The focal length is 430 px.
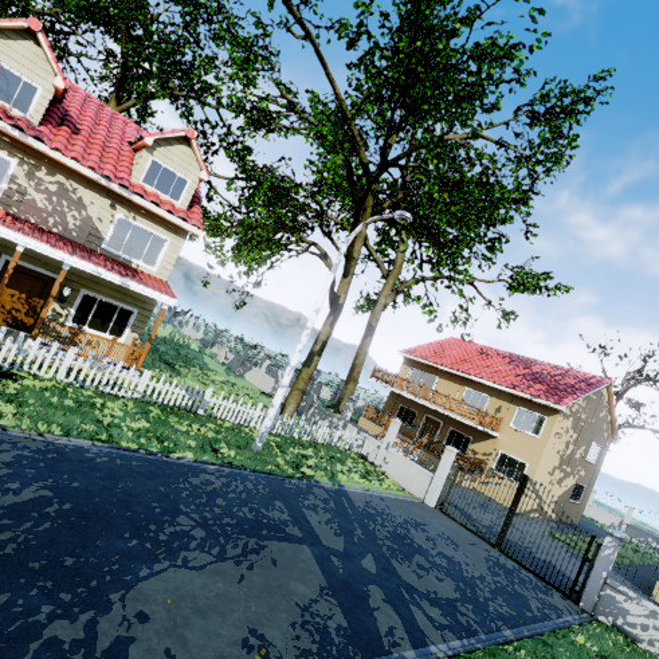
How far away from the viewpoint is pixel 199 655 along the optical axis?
513cm

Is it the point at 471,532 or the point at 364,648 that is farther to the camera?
the point at 471,532

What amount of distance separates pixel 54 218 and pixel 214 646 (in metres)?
14.6

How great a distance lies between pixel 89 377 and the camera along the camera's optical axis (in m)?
13.4

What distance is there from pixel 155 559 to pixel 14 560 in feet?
5.97

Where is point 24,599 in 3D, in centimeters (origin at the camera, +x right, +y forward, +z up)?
(-347, 500, -310)

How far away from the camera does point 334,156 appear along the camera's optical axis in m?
18.2

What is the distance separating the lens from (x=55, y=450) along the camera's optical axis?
29.4 feet

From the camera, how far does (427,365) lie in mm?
32823

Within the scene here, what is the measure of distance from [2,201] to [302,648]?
1543 centimetres

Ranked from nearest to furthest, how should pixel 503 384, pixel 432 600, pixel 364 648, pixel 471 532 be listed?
pixel 364 648 → pixel 432 600 → pixel 471 532 → pixel 503 384

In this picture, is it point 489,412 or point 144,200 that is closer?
point 144,200

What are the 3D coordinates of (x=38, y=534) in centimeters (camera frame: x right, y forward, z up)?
(-408, 618, -291)

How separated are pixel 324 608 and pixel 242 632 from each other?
5.91 ft

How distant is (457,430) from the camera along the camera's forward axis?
28890 millimetres

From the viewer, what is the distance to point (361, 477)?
17.1 m

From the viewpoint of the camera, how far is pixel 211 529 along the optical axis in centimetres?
822

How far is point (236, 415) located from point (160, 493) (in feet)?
28.3

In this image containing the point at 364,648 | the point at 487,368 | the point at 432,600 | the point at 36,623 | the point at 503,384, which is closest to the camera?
the point at 36,623

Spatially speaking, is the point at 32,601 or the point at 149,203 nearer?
the point at 32,601

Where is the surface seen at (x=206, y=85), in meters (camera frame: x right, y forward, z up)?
(-7.75, 28.44, 15.48)

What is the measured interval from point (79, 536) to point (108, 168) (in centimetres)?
1303

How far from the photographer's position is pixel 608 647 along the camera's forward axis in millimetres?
9886
